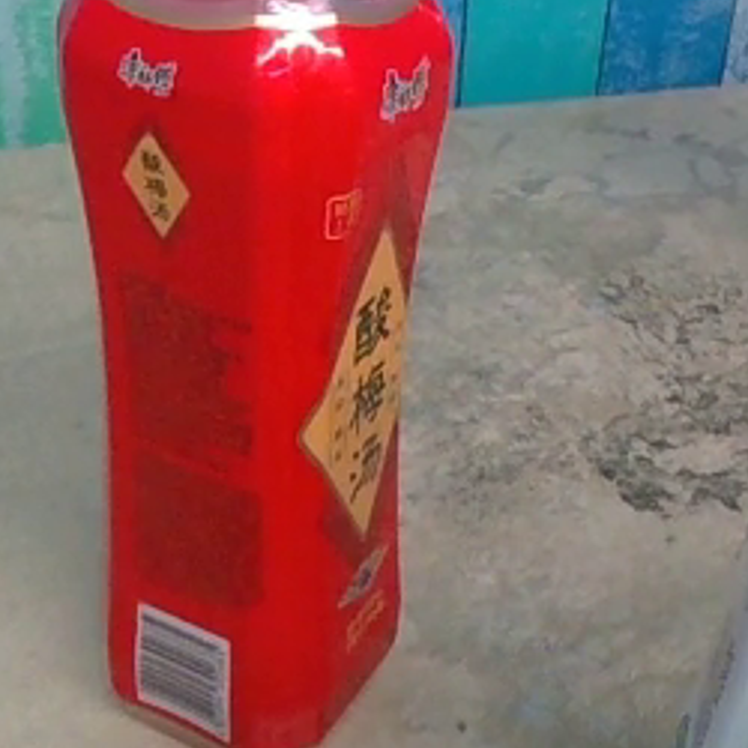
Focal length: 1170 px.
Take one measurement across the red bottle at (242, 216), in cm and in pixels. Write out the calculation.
True size ≈ 6.1 cm
Opposite edges: (88, 216), (420, 216)
Size in pixels = 420 − 88 = 332 px
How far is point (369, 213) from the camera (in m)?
0.206
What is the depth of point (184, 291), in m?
0.207
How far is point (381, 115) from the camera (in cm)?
19.6
